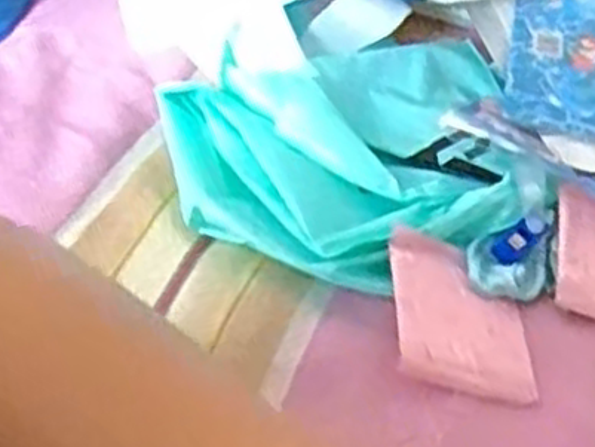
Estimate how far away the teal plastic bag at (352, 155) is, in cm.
45.8
